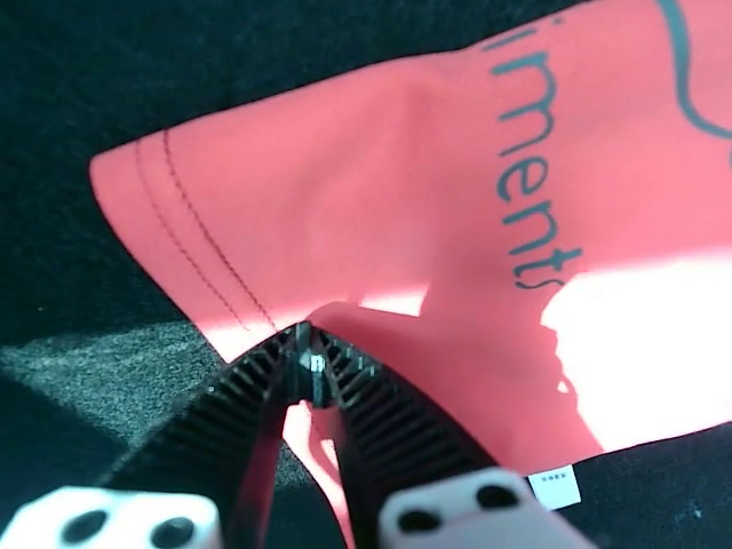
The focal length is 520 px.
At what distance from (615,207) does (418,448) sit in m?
0.073

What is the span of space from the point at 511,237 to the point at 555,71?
38 millimetres

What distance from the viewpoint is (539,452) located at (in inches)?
6.10

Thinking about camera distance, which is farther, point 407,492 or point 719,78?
point 719,78

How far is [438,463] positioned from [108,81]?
10.6 centimetres

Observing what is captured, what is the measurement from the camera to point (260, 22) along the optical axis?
0.372 feet

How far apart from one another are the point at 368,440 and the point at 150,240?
0.075 meters

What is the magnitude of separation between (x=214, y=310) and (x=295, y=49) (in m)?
0.067

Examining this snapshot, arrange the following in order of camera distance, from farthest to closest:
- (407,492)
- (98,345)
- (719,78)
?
(98,345)
(719,78)
(407,492)

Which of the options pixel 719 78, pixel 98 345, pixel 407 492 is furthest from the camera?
pixel 98 345

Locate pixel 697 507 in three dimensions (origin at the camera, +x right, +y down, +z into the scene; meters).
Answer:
(0.132, 0.092, 0.198)

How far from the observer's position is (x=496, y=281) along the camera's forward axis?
13.1cm

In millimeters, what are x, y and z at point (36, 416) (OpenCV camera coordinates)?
(-101, 48, 165)

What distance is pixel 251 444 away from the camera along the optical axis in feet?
0.301

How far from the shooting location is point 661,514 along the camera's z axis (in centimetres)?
19.9

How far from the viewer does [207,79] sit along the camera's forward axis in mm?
118

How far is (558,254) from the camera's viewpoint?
12.6 centimetres

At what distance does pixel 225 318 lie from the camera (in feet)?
0.449

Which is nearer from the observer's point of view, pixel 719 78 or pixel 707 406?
pixel 719 78

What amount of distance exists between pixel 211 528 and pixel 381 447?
31mm

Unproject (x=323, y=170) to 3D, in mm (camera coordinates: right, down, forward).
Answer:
(-7, -22, 119)

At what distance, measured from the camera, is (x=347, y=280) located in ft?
0.433
